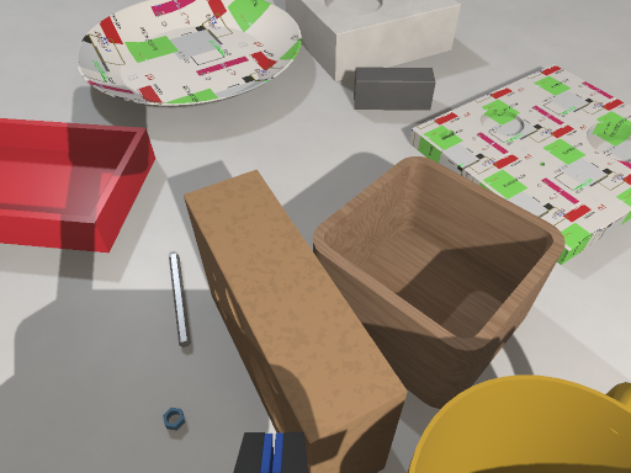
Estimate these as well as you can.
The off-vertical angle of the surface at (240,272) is 90 deg.
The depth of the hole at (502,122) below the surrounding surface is 4 mm.
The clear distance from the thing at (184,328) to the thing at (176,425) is 37 mm.
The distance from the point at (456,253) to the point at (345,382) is 167 mm.
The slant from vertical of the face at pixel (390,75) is 88 deg.
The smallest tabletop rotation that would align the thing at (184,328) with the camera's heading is 15 deg.
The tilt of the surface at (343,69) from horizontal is 90 deg.
